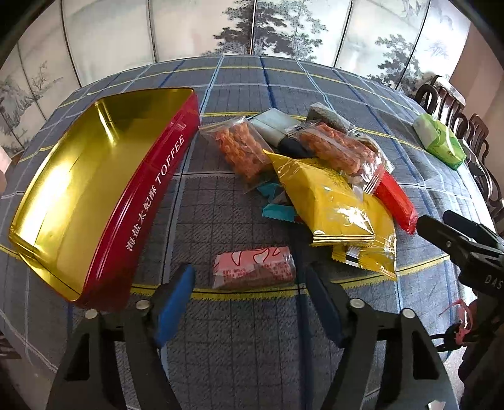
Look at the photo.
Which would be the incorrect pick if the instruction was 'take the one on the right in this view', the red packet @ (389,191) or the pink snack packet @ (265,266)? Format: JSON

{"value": "the pink snack packet"}

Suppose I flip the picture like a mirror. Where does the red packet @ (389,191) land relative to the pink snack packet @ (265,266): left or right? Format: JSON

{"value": "left"}

